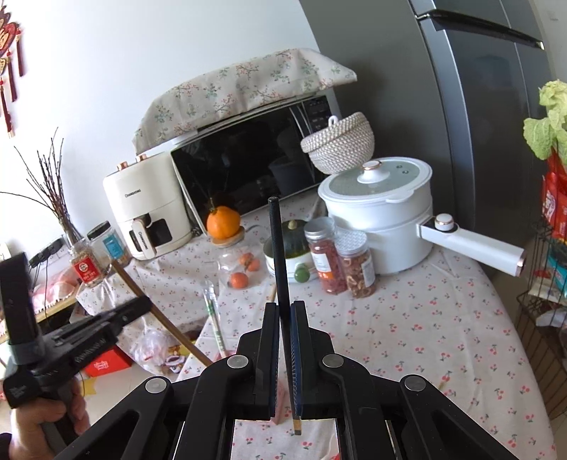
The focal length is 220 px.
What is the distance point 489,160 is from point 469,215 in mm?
162

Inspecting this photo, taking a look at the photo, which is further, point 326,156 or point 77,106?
point 77,106

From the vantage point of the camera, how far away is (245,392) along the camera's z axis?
7.2cm

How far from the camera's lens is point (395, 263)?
480mm

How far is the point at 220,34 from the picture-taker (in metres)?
0.760

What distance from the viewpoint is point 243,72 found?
0.558 meters

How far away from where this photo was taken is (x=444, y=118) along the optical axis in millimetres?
505

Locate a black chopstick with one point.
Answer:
(277, 254)

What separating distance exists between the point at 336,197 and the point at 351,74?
38.4cm

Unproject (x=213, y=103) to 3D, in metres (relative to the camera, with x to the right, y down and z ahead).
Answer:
(-0.175, -0.331, 0.570)

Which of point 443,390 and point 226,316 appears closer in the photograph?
point 443,390

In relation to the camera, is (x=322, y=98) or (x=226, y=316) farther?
(x=322, y=98)

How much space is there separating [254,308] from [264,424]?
277mm

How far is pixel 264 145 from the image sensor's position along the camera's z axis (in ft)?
2.214

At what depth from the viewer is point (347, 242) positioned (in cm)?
45.2

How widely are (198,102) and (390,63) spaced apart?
53.2cm

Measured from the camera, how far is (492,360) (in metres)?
0.257

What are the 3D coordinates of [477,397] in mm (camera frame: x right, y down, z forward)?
(255, 211, 226)
